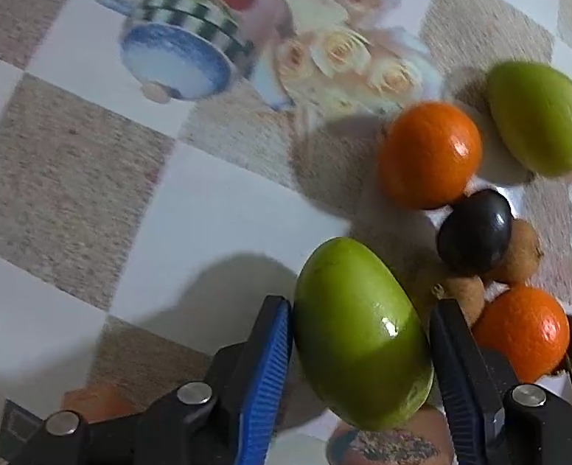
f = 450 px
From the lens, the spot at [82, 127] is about 14.5 cm away.
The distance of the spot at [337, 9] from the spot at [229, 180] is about 8.2 cm.
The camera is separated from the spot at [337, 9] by 16.4 cm.
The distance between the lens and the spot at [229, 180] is 15.3 cm.
